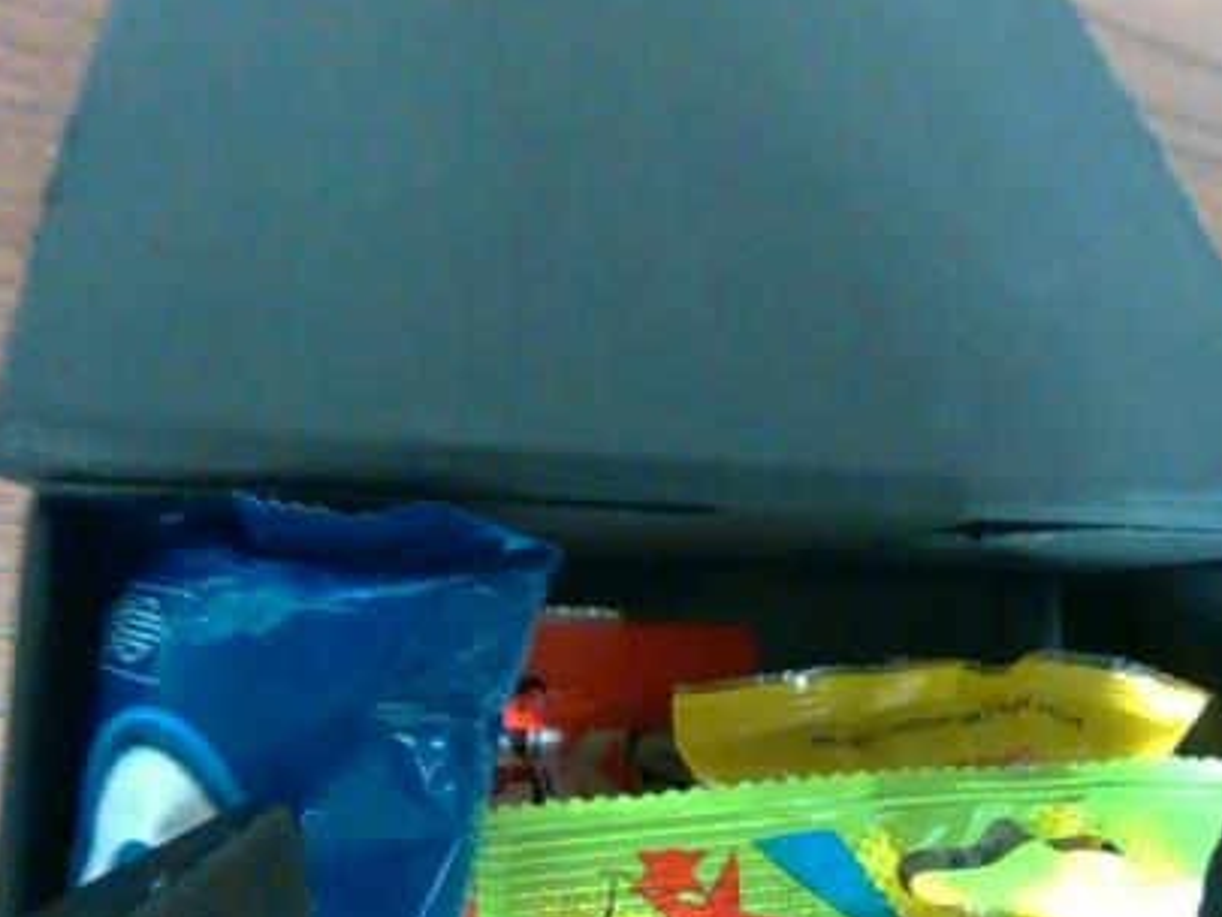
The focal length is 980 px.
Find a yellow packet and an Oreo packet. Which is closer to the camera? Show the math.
Yellow packet: at (1051, 710), depth: about 17.4 cm
Oreo packet: at (321, 634), depth: about 10.4 cm
Depths: 10.4 < 17.4
Closer to the camera: Oreo packet
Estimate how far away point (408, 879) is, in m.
0.104
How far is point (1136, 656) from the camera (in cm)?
21.7
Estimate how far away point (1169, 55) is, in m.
0.276
